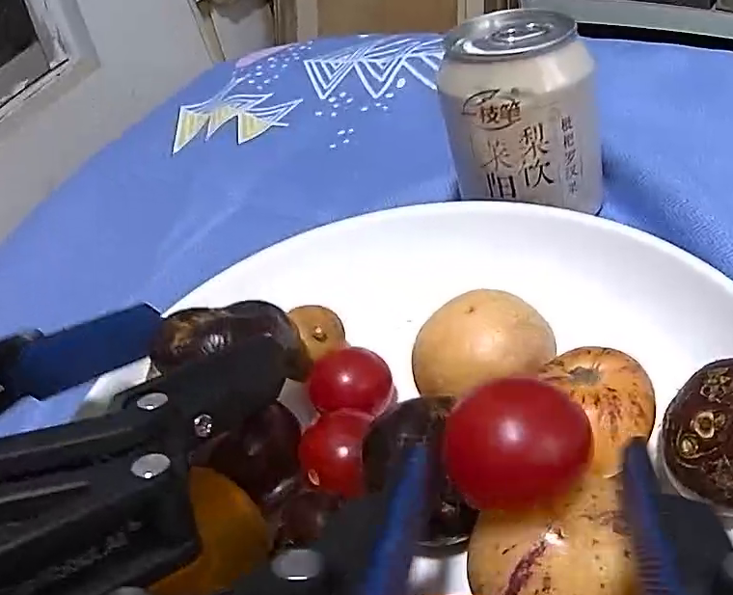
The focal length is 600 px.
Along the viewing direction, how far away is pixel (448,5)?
Estimated at 1.097 m.
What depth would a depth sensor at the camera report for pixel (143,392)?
Looks like 0.123 m.
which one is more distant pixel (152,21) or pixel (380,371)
Pixel (152,21) is deeper.
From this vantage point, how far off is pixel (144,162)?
The camera is 0.447 m from pixel (144,162).
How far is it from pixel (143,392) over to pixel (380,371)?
I'd say 0.085 m.
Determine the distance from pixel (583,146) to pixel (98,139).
Close to 1.275 m.
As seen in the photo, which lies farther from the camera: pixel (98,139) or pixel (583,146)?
Farther: pixel (98,139)
